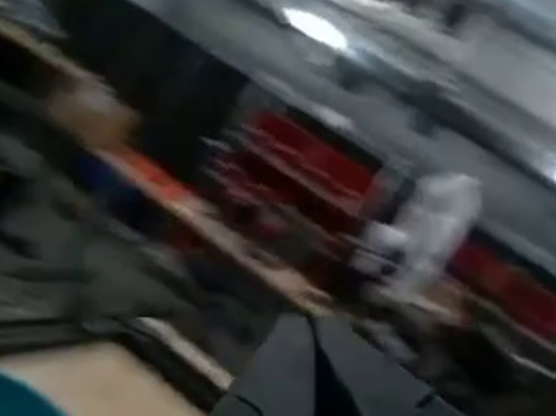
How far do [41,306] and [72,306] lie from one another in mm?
146

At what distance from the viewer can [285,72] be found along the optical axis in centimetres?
473.2

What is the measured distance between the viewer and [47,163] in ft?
13.055

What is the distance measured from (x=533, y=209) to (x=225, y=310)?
2.406m

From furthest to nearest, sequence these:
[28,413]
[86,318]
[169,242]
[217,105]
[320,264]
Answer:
[217,105], [169,242], [320,264], [86,318], [28,413]

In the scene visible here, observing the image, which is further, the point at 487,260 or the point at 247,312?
the point at 487,260

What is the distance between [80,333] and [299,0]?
4.310 metres

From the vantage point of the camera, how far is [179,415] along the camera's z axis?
2.393 feet

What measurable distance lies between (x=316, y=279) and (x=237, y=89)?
1.696 m

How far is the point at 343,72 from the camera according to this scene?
469.7 centimetres

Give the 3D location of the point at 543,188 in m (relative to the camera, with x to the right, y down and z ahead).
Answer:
(1.928, -0.135, 4.615)

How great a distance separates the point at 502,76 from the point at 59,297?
3.240 m

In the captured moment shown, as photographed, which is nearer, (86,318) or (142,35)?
(86,318)

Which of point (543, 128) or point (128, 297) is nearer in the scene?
point (128, 297)

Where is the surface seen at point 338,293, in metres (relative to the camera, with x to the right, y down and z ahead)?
(0.326, 0.474, 3.456)

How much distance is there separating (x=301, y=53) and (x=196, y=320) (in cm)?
213.8

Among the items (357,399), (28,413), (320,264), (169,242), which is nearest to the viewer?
(357,399)

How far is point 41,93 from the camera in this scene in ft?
12.539

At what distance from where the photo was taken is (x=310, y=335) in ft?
0.313

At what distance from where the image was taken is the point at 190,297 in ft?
13.264

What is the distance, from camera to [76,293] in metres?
3.379

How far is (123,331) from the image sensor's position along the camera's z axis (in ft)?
2.692

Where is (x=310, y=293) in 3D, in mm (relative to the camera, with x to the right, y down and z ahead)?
(161, 431, 3143)
